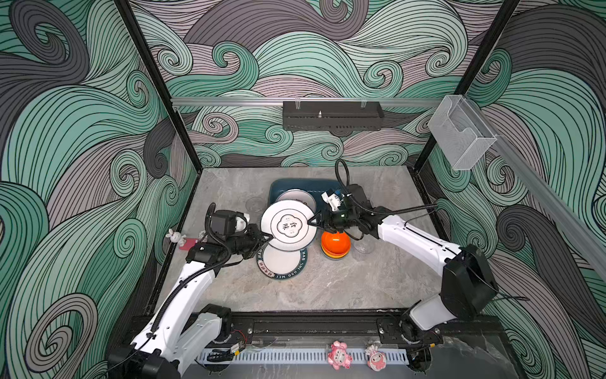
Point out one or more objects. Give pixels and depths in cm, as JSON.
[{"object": "yellow middle bowl", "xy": [332, 256], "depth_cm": 86.2}]
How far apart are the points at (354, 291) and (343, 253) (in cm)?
14.2
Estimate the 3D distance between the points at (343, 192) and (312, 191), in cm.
48.2
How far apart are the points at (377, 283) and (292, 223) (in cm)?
39.5
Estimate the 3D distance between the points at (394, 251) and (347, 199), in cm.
41.9
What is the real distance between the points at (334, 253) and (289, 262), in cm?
17.8
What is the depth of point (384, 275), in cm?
87.7
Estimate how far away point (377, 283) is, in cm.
85.8
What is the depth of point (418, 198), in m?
1.126
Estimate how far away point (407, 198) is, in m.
1.126
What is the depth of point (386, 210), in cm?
62.7
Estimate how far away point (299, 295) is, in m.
0.831
